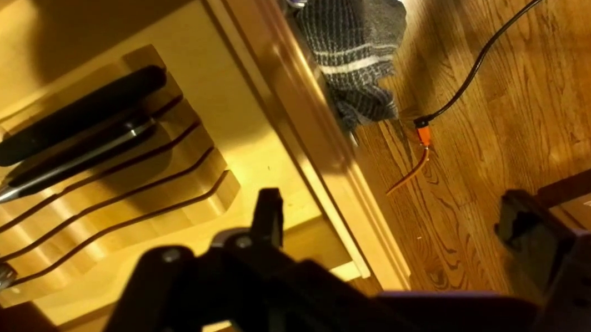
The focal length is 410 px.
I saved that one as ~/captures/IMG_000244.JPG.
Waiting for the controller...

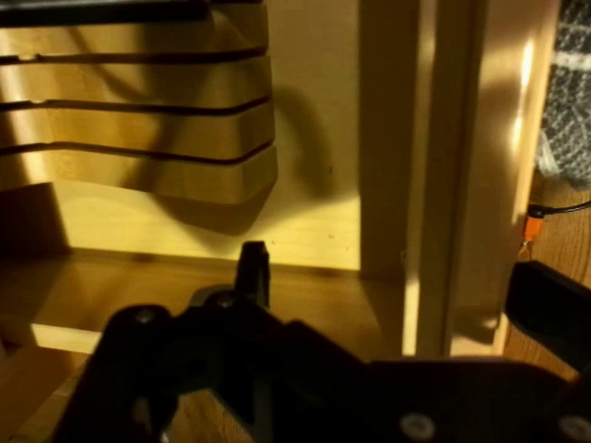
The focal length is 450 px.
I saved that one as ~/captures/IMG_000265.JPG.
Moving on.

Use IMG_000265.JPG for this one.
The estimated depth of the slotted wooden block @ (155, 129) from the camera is 20.5 cm.
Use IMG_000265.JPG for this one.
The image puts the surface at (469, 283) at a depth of 14.4 cm.
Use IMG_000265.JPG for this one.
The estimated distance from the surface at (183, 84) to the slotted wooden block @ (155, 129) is 2.6 cm.
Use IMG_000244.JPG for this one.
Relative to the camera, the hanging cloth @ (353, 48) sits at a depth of 25.6 cm.
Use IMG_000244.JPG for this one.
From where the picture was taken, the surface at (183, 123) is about 31.7 cm away.
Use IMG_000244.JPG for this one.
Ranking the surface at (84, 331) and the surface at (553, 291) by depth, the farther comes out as the surface at (84, 331).
